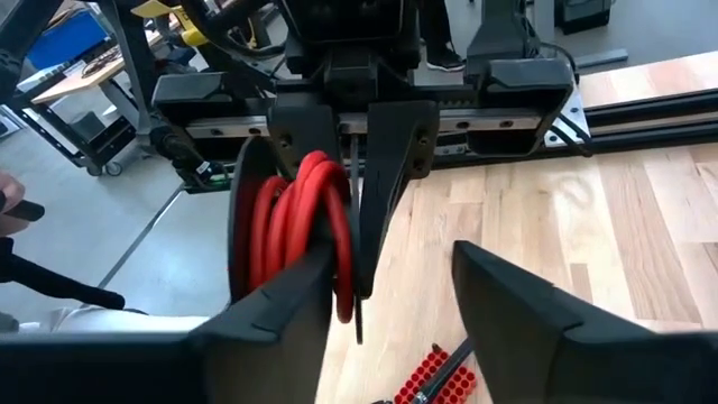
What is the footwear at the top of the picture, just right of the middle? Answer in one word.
Shoe

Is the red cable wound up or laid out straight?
The red cable is wound up on a spool.

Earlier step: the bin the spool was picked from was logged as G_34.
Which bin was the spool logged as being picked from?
The spool was logged as being picked from bin G_34.

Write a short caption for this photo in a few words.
Robot gripper holding a spool of red cable

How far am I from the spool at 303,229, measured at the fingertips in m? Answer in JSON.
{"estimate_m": 0.029}

